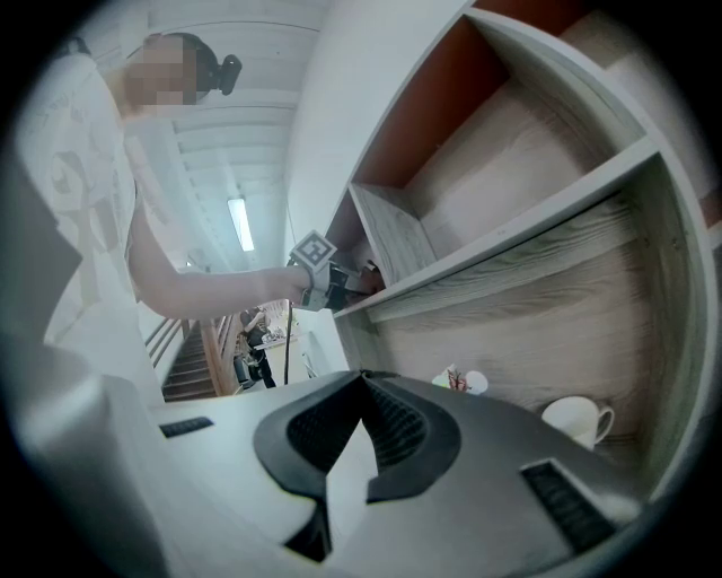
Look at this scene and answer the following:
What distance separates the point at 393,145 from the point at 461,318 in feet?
1.068

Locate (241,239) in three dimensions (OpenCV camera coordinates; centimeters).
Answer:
(-176.6, -66.9, 219.0)

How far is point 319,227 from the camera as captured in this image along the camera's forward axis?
0.927 meters

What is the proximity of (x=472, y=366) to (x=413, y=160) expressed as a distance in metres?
0.407

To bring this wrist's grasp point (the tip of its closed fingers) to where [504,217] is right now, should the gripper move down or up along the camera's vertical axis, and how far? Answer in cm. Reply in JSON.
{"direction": "up", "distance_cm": 15.0}

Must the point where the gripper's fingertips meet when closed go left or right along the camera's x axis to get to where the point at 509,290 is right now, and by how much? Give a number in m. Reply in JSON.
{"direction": "right", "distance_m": 0.229}

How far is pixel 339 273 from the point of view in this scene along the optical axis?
0.342m

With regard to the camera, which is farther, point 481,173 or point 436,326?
point 436,326

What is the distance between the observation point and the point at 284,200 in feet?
6.212

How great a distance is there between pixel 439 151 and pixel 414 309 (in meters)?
0.333

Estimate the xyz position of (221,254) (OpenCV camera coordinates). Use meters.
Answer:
(-2.691, -0.586, 2.732)

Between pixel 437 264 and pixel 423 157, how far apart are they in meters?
0.234

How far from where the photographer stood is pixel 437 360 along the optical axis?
353mm

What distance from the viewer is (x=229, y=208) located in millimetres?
1581

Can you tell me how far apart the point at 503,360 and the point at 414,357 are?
0.228 m

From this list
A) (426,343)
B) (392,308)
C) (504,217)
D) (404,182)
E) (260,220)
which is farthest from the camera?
(260,220)

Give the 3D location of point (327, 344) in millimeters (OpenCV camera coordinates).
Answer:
(-255, 466, 1263)

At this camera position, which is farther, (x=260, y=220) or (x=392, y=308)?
(x=260, y=220)

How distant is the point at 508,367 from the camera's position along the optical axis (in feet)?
0.706

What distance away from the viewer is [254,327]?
2094mm

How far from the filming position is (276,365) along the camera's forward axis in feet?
4.195

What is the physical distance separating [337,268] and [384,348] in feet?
1.106

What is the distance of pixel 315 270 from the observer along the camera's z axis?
1.018 ft

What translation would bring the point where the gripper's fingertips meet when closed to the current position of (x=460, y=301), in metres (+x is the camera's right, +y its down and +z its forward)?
(0.189, -0.022, 0.175)

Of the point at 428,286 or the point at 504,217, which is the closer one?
the point at 504,217

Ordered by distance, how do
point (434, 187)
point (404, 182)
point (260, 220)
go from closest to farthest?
point (434, 187), point (404, 182), point (260, 220)

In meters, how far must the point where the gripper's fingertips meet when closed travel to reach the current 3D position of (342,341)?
0.419
